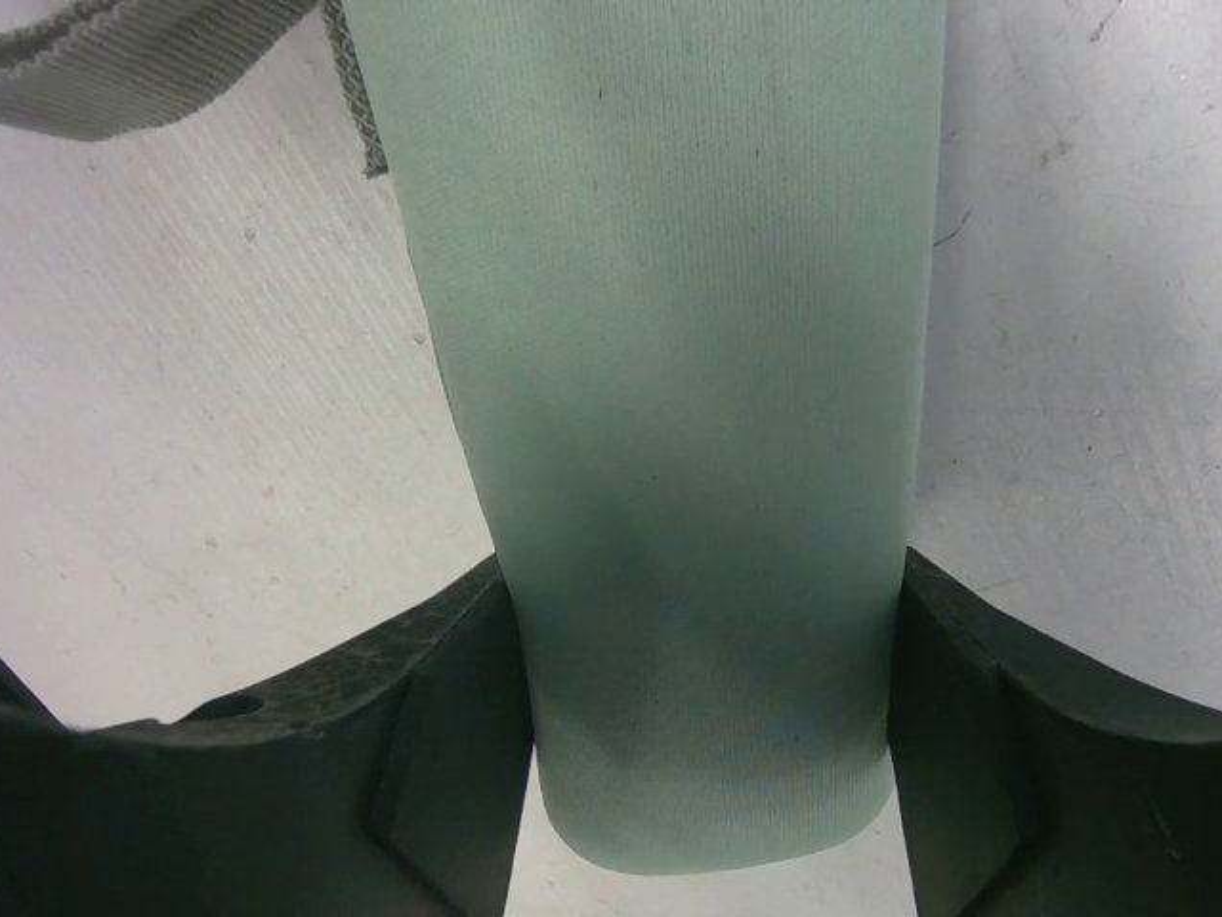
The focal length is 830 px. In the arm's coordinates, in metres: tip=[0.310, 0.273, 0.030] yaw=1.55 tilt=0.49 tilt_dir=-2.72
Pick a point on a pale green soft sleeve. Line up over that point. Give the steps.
Pale green soft sleeve: pixel (665, 153)
Where the gripper would land: (712, 558)
Gap right in the image: about 0.007 m, ignoring height (the point only appears left of the landing spot because of the viewpoint)
Gap up in the image: about 0.072 m
Image right, in the arm's axes = (cos(yaw), sin(yaw)) = (cos(1.55), sin(1.55)) = (0.021, 1.000)
Image up, in the arm's axes = (-sin(yaw), cos(yaw)) = (-1.000, 0.021)
Move = gap right * image right + gap up * image up = 0.007 * (0.021, 1.000) + 0.072 * (-1.000, 0.021) = (-0.072, 0.009) m
Goal = tip + move = (0.310, 0.273) + (-0.072, 0.009) = (0.238, 0.282) m
Length of the move = sqrt((-0.072)^2 + 0.009^2) = 0.073 m
Lined up to begin with (within 0.02 m)? 0.073 >= 0.02, so no
